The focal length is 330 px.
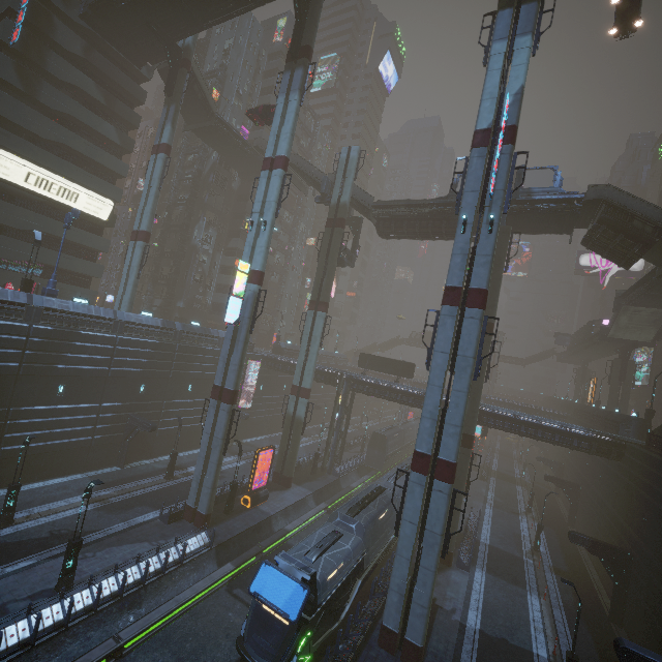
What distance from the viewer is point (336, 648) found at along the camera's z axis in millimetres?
16031

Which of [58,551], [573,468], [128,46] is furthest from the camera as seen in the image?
[573,468]

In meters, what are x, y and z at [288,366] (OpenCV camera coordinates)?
(-5.80, 4.82, 44.75)

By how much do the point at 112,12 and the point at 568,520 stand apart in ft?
234

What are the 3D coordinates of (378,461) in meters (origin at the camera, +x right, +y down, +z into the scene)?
(6.29, 17.49, 44.25)

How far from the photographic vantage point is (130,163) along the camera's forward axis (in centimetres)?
5841

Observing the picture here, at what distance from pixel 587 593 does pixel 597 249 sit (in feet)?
89.3

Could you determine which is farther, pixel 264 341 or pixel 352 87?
pixel 352 87

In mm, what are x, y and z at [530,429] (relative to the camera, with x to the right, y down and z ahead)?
(18385, 9121, 30562)

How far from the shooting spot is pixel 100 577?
1786 centimetres

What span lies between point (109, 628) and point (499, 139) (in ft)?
101

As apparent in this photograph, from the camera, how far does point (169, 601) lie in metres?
17.7

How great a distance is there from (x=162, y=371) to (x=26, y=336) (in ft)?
36.9

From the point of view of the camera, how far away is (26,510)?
72.2 feet

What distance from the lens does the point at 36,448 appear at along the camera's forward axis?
82.0 feet

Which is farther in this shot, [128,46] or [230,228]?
[230,228]

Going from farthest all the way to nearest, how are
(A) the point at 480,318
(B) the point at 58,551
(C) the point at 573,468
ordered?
(C) the point at 573,468 → (B) the point at 58,551 → (A) the point at 480,318

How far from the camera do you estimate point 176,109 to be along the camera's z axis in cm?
3306

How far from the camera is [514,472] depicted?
5803 cm

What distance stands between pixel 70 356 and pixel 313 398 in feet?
131

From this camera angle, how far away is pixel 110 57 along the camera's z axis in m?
36.2

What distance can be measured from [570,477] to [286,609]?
46.8m

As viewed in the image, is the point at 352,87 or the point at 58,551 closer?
the point at 58,551
